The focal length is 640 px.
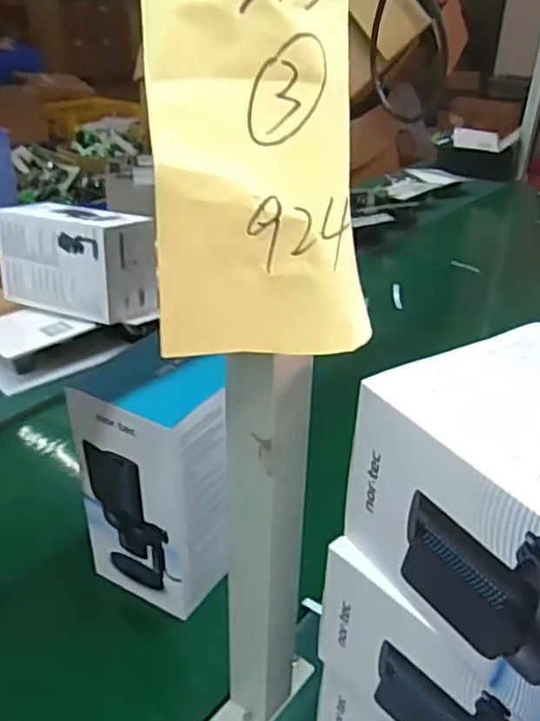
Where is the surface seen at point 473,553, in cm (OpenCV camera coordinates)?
(9.6, 9.1, 29.4)

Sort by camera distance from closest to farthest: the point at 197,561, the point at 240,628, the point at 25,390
the point at 240,628 < the point at 197,561 < the point at 25,390

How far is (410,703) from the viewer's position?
0.379 metres

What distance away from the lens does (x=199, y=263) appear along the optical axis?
28.4 cm

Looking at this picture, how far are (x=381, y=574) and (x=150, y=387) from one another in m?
0.270

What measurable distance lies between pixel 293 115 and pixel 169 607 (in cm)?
50.2

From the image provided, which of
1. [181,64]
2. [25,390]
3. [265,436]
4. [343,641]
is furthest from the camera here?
[25,390]

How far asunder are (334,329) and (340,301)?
1.5cm

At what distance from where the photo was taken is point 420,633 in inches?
13.75

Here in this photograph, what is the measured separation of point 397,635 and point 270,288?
0.718 feet

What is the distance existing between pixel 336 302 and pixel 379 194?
157.1 centimetres

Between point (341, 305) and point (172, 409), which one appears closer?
point (341, 305)

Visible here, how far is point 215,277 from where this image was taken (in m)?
0.291

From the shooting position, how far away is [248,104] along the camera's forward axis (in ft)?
0.855

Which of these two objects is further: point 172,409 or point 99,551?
point 99,551

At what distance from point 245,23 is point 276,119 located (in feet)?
0.119

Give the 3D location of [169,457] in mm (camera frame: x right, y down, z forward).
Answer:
(-82, 80, 531)

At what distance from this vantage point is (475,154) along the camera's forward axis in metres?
2.185

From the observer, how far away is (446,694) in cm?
34.9

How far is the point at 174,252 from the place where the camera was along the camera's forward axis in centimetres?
27.8

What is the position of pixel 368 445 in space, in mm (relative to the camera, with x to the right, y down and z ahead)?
(55, 47, 353)

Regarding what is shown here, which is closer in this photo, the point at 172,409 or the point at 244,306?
the point at 244,306

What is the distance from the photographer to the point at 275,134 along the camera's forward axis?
0.268 m
